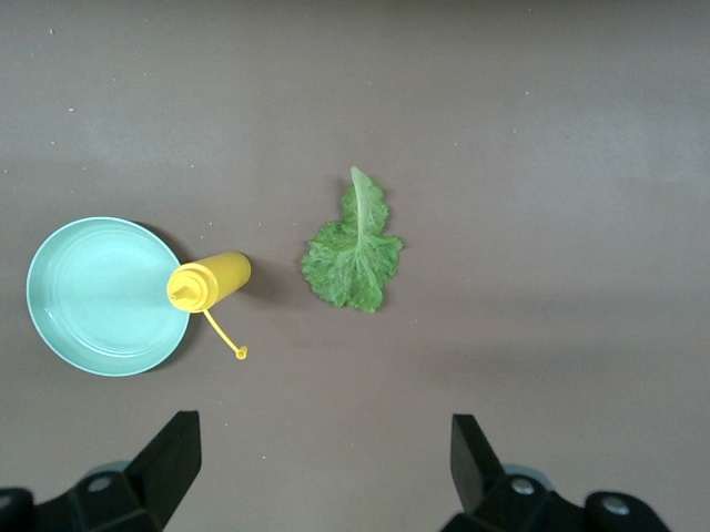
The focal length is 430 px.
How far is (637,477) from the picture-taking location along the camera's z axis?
1.895 feet

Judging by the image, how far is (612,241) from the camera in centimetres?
53.2

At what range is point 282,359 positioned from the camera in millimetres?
555

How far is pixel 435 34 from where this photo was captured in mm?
498

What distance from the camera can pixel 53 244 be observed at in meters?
0.51

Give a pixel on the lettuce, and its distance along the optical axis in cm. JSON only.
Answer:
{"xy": [355, 249], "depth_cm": 51.7}

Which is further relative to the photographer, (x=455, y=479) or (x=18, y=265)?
(x=18, y=265)

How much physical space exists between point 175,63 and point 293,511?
0.60 m

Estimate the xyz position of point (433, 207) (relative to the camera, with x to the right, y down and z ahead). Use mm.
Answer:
(92, -74, 527)

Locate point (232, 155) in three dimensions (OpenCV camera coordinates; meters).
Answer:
(-0.152, -0.136, 0.517)

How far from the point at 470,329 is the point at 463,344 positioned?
0.02 meters

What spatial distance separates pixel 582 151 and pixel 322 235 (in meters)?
0.33

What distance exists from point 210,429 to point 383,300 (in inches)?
11.37

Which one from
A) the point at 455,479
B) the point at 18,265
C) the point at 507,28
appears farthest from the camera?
the point at 18,265

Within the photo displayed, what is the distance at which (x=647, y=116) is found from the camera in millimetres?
511

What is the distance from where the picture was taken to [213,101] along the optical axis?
1.666ft

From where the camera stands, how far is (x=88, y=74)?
1.652ft

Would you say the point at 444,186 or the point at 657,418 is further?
the point at 657,418
